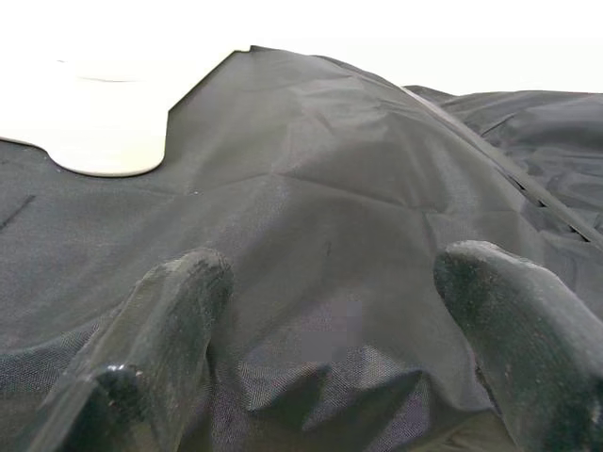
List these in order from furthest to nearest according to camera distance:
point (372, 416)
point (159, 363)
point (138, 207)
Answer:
point (138, 207), point (372, 416), point (159, 363)

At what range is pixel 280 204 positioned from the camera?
174 mm

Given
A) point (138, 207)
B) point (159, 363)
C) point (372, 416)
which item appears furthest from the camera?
point (138, 207)

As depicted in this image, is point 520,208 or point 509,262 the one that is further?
point 520,208

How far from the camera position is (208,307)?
8.9cm

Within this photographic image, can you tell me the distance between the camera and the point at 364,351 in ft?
0.421

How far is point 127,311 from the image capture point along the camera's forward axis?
2.72 inches

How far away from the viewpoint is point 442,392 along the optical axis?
0.124 meters

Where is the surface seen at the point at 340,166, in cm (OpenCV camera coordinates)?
(2.2, -3.0, 21.1)

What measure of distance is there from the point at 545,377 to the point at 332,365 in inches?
2.82

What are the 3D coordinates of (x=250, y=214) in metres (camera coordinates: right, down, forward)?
(-0.022, -0.003, 0.168)

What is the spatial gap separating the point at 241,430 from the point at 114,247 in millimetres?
84

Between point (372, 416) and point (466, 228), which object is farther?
point (466, 228)

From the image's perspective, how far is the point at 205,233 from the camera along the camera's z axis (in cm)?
15.9

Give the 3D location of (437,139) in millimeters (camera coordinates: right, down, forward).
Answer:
(91, -54, 253)

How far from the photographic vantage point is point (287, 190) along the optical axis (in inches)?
7.18

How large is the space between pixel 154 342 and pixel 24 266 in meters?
0.096

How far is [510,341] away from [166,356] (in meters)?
0.064

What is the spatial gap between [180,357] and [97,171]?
138 millimetres

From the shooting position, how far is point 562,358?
0.200 ft

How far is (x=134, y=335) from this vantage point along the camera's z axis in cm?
6.4
